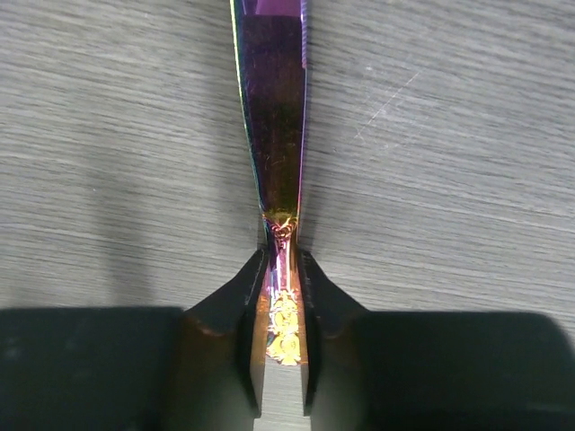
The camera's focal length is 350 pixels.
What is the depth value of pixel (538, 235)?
About 137 millimetres.
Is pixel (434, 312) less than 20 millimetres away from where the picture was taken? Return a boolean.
False
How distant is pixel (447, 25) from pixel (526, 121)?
About 41 millimetres.
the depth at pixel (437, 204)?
About 129 millimetres.
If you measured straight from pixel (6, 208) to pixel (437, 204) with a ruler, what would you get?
About 166 millimetres.
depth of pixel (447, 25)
About 92 millimetres.
